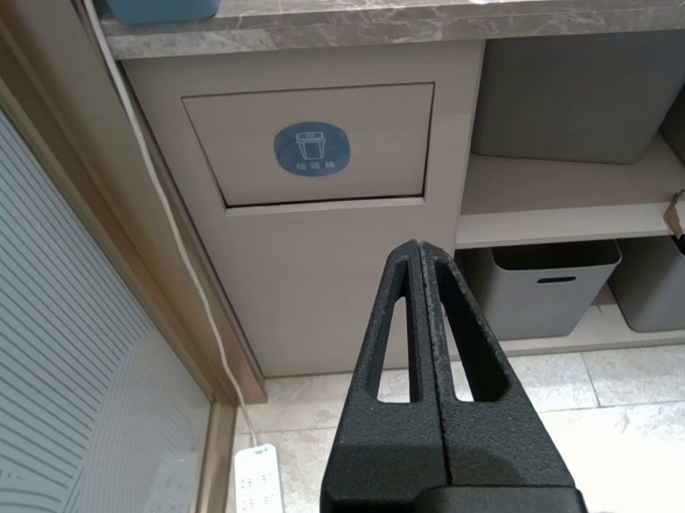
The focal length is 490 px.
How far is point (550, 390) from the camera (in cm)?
116.2
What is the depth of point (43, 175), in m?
0.528
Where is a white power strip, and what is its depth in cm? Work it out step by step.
Pixel: (254, 462)
Opposite edges: (235, 488), (281, 486)
Size in pixels = √((281 − 235)² + (488 − 486)²) = 46 px
Actual size ≈ 9.6 cm
Distance from the camera = focal length × actual size ÷ size in pixels = 490 × 9.6 ÷ 46 = 102.3 cm
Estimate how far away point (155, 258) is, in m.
0.730
